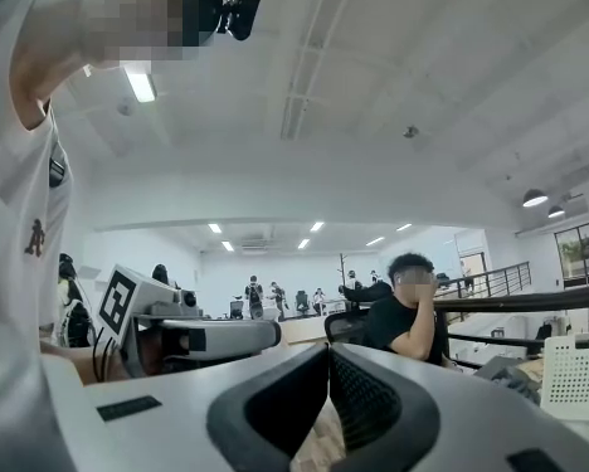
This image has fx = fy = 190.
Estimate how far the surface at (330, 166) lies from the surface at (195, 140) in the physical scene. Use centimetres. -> about 205.0 cm
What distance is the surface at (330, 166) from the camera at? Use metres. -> about 2.788 m
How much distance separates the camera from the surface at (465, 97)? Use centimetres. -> about 176.5 cm
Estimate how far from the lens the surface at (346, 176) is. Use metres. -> about 2.805 m
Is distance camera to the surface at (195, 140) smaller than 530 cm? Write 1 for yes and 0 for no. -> 1
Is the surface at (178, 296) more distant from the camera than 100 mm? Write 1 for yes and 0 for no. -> 1
